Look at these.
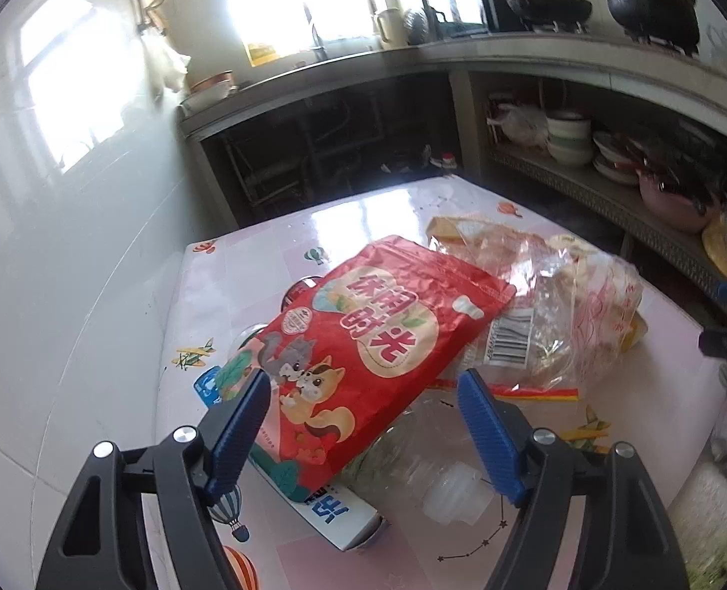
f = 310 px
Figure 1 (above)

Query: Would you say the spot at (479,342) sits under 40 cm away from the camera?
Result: Yes.
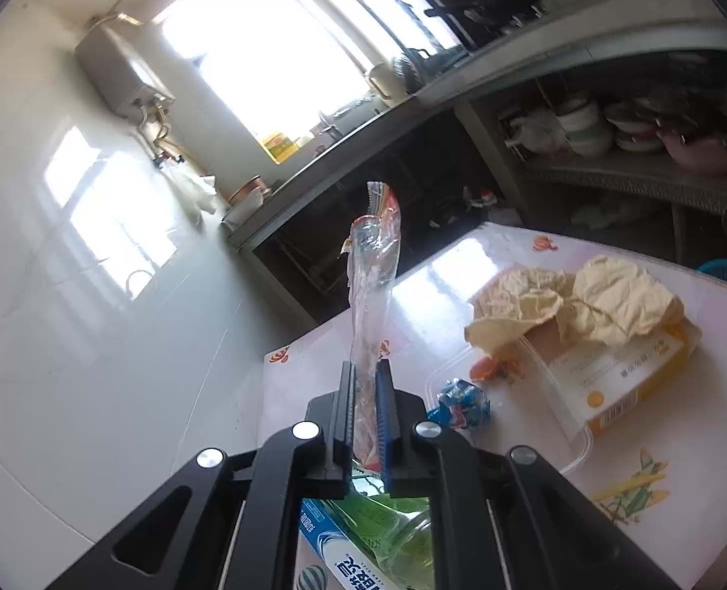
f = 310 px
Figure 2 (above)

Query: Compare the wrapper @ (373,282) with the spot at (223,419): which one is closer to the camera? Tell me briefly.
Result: The wrapper @ (373,282), I think.
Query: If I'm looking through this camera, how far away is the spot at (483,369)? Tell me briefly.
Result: The camera is 29.5 cm from the spot at (483,369).
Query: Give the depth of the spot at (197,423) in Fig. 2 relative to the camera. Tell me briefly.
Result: The spot at (197,423) in Fig. 2 sits about 40.4 cm away.
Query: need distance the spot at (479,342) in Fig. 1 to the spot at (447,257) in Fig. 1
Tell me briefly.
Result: ~8.3 cm
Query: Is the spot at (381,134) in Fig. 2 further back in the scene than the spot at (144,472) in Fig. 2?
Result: Yes.
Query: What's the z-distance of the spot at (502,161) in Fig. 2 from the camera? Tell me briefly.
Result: 94.0 cm.
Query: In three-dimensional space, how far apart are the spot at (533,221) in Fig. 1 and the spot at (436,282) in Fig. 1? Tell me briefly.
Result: The distance is about 27.7 cm.
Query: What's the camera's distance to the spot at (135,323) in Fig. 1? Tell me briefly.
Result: The spot at (135,323) in Fig. 1 sits about 35.5 cm away.
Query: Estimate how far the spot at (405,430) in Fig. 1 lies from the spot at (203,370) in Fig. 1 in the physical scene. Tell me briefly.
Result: The distance is about 24.4 cm.
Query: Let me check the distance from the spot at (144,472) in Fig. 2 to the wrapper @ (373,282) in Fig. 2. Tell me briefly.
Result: 36.7 cm
